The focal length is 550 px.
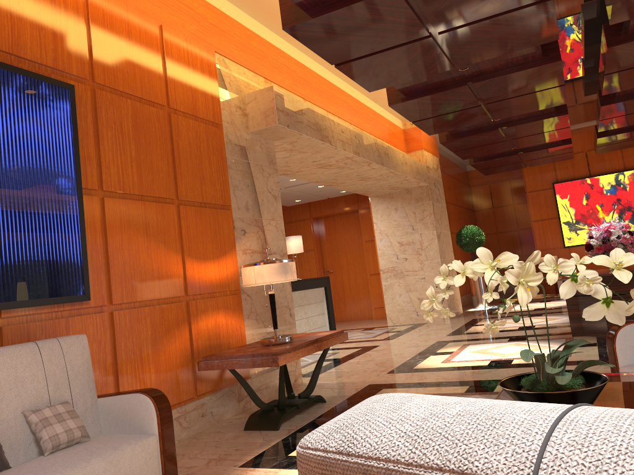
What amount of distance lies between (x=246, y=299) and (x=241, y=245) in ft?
1.74

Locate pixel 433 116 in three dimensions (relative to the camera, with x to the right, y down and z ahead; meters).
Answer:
(1.73, -1.48, 8.18)

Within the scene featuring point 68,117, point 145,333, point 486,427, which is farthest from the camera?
point 145,333

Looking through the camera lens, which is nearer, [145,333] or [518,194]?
[145,333]

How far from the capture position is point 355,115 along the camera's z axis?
8.92 meters

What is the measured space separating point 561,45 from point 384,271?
5444mm

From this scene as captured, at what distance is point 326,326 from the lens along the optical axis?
10345 millimetres

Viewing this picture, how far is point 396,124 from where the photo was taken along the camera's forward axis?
1114cm

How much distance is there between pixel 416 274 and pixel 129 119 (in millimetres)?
8085

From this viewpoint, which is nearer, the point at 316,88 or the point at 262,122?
the point at 262,122

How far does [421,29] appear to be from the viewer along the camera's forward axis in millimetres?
5150

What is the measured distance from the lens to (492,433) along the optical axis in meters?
0.33

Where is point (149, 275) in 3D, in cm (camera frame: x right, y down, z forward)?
(-126, 45, 412)

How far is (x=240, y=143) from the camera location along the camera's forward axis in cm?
567

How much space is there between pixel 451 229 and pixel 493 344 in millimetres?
7204

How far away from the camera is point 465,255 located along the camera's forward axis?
1509 centimetres

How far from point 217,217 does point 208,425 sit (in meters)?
1.79

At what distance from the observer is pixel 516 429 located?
33cm

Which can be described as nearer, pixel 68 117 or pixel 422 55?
pixel 68 117

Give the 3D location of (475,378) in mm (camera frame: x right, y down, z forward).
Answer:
(1465, 1507, 5061)

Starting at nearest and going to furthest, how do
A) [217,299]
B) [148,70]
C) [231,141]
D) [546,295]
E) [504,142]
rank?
[148,70] < [217,299] < [231,141] < [504,142] < [546,295]

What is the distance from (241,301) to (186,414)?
1.17m

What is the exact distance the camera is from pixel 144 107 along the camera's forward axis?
438cm
